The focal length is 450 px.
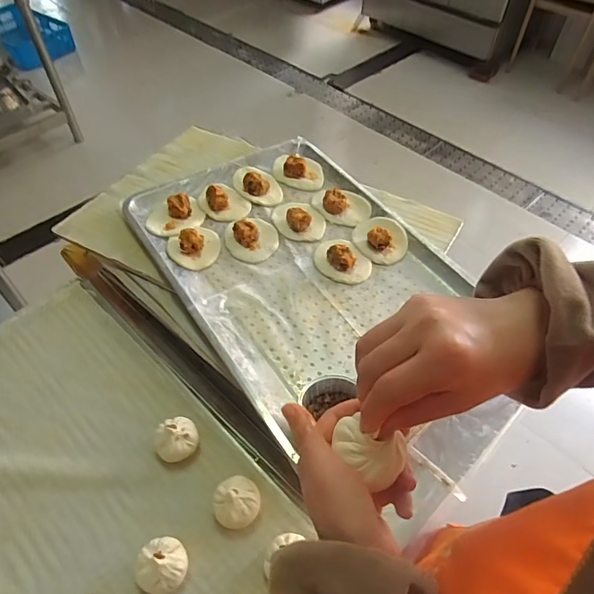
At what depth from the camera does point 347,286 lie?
70.9 cm

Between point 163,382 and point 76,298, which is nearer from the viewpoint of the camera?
point 163,382

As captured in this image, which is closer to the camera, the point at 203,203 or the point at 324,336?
the point at 324,336

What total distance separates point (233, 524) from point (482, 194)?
82.51 inches

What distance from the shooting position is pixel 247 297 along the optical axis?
0.682 metres

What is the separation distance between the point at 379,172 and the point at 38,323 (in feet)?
6.451

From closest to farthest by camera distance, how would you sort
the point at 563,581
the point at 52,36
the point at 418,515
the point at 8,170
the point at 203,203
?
the point at 563,581, the point at 418,515, the point at 203,203, the point at 8,170, the point at 52,36

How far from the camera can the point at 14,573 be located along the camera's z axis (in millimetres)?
473

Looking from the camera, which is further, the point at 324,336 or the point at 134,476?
the point at 324,336

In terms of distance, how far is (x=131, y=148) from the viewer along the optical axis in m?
2.302

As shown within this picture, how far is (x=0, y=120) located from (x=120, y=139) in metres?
0.509

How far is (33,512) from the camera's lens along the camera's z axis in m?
0.512

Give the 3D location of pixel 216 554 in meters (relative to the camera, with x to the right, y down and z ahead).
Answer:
(-0.092, 0.295, 0.489)

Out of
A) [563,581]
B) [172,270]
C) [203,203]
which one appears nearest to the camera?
[563,581]

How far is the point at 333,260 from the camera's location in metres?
0.720

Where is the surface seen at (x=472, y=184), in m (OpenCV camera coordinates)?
(0.838, -0.527, 2.253)

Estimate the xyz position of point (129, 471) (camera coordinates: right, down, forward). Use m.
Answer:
(-0.209, 0.219, 0.545)

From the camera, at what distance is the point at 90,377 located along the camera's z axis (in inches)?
24.88

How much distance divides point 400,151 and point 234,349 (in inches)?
79.56

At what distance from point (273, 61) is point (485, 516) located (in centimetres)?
267.6

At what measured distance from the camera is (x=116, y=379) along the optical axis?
0.631 m

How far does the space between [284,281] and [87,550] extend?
0.440 meters

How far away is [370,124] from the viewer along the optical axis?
2.522 metres
